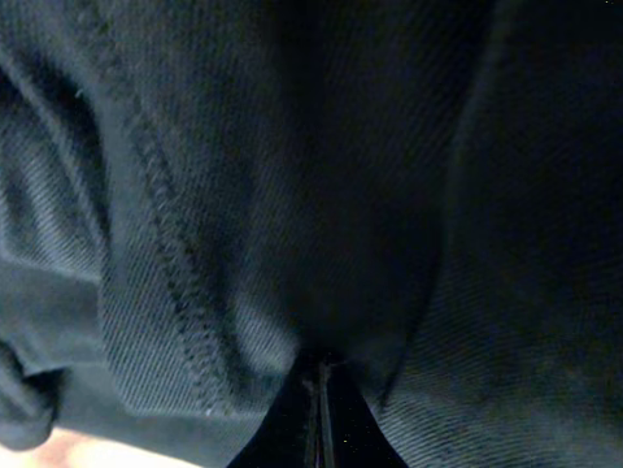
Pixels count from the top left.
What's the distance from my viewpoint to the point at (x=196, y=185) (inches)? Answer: 3.2 in
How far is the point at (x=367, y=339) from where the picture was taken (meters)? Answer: 0.094 m
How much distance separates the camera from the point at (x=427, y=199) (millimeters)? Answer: 79 mm
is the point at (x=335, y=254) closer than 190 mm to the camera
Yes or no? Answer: Yes
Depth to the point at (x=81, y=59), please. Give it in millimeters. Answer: 74 mm
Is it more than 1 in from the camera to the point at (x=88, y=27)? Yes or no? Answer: Yes
